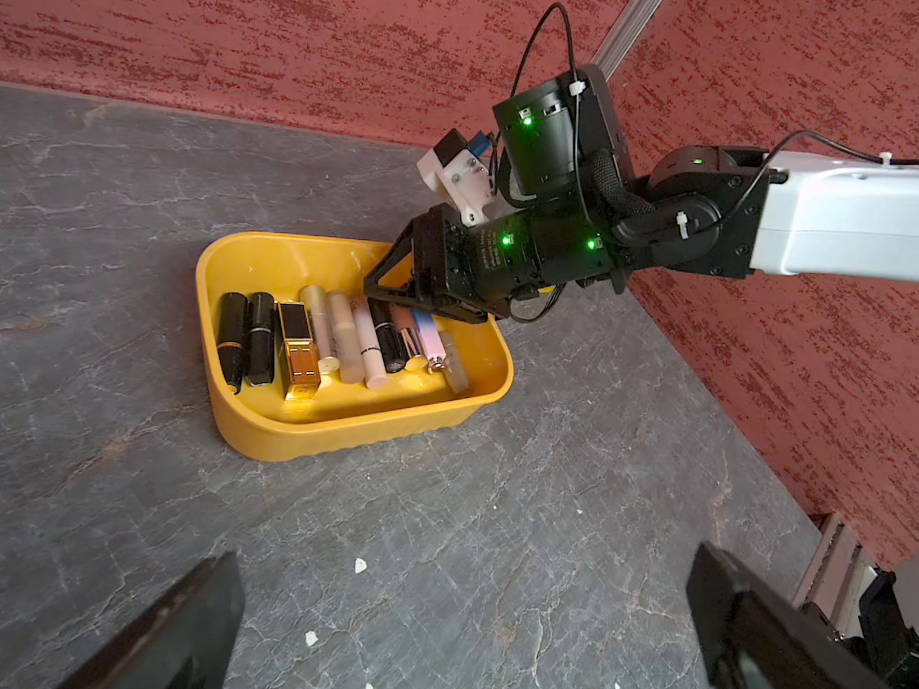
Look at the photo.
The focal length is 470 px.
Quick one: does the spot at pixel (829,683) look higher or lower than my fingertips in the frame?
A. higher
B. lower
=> B.
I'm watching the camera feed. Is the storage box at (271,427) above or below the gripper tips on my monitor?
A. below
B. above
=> B.
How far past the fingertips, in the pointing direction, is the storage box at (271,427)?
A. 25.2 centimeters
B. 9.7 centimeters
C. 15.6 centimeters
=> C.
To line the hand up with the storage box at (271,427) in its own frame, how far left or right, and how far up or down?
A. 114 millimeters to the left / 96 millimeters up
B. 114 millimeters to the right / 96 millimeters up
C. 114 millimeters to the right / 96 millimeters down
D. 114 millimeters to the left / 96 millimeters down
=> D.
